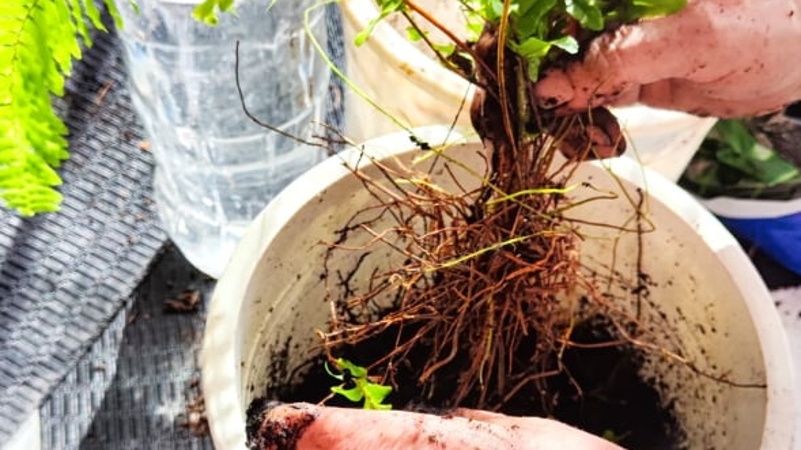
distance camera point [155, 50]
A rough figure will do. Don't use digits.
Sixty-five centimetres
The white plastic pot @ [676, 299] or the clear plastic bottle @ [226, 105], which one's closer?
The white plastic pot
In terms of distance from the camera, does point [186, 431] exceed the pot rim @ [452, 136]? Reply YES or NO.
YES
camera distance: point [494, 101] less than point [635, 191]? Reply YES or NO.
YES
